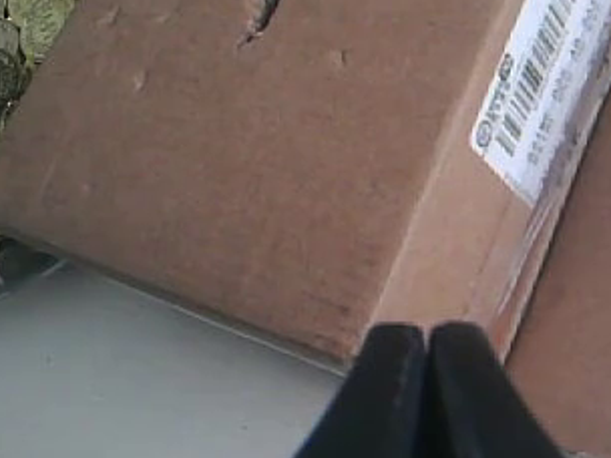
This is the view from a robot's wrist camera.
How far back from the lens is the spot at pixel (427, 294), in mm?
245 mm
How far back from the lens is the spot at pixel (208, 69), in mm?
275 mm
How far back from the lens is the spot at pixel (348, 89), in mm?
253 mm
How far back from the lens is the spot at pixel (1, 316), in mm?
415 mm
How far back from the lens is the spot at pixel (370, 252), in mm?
235 mm
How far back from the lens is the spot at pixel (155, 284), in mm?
259 mm
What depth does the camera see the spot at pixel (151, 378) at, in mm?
377 mm
